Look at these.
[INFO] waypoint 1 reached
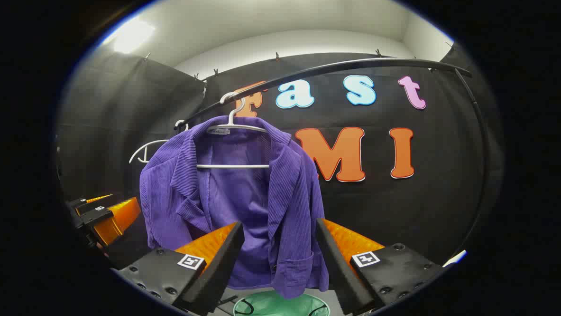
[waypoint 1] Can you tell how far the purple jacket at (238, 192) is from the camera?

approx. 14 inches

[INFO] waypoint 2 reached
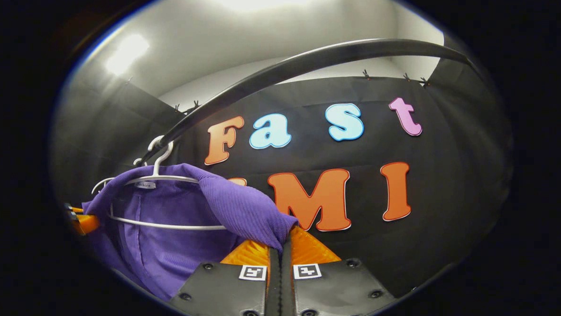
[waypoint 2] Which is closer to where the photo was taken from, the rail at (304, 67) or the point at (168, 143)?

the rail at (304, 67)

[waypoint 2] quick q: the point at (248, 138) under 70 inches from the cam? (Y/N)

Y

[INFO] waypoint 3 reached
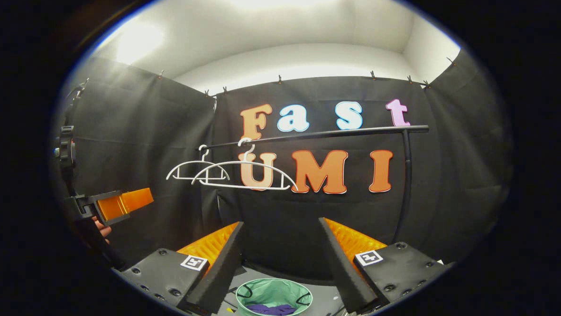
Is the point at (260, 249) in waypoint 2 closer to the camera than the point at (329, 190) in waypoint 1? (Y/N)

Y

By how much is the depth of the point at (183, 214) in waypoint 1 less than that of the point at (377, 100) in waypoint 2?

20 inches

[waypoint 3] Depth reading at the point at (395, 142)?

approx. 34 inches

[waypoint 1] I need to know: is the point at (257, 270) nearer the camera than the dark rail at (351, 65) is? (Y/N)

N

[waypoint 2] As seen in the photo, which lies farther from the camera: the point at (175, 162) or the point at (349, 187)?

the point at (175, 162)

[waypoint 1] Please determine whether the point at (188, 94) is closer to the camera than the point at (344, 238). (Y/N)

N

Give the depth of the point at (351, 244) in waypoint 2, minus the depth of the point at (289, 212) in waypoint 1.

8 inches

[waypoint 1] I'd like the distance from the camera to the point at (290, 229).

approx. 13 inches

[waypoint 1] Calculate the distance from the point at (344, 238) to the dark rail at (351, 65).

approx. 11 inches

